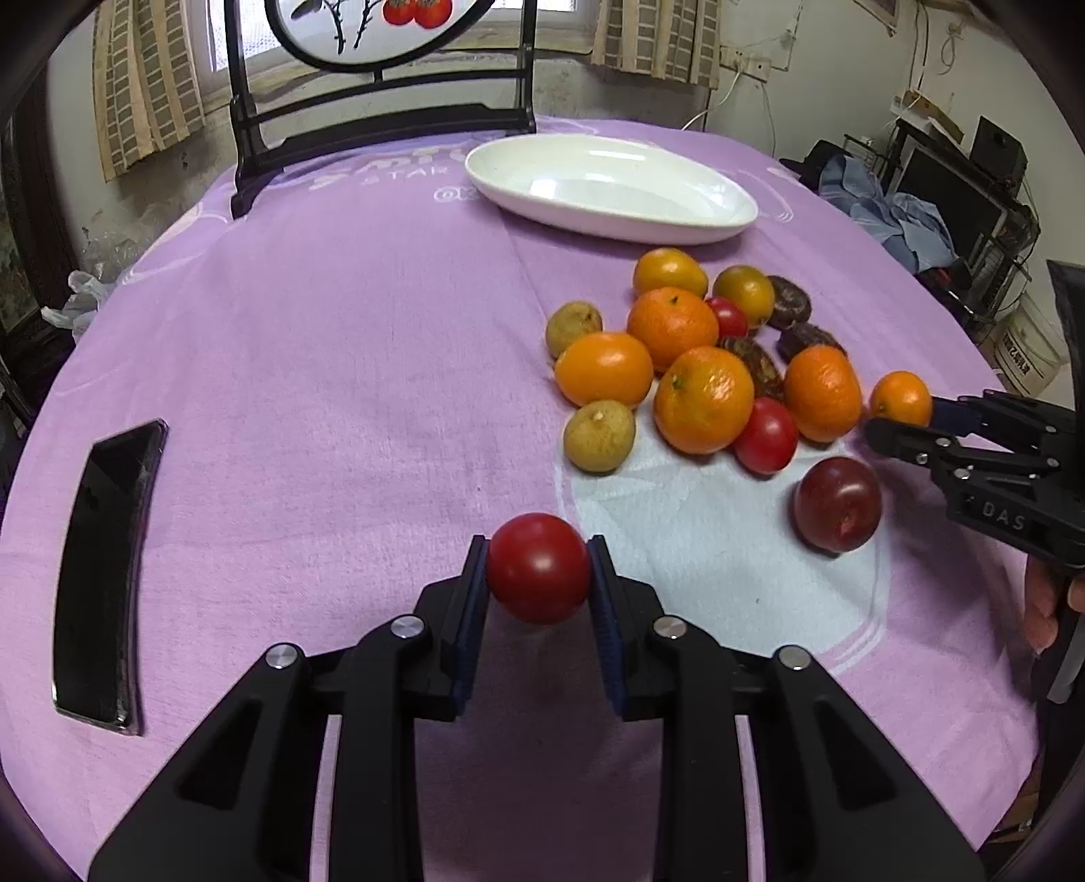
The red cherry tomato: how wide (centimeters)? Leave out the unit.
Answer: 2.6
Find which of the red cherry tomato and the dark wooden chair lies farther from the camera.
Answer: dark wooden chair
